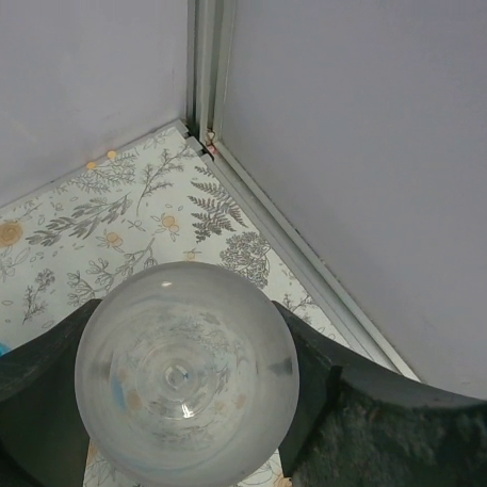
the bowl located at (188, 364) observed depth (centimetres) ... 10.9
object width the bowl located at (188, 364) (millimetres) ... 54
